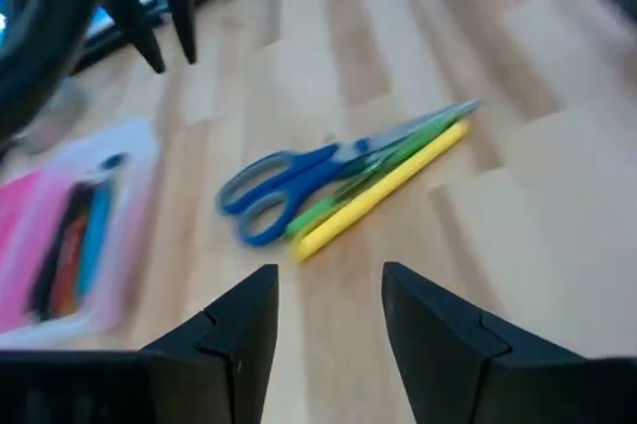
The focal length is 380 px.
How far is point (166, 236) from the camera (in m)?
0.319
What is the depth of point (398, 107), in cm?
28.1
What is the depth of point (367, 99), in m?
0.299
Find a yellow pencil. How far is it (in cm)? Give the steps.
Position in the image: (346, 217)
Edges: (294, 254), (467, 127)
Size in the image = sqrt((467 - 294)^2 + (254 - 127)^2) = 215 px
True size: about 13.5 cm
Depth = focal length * true size / size in the image = 380 * 13.5 / 215 = 23.9 cm
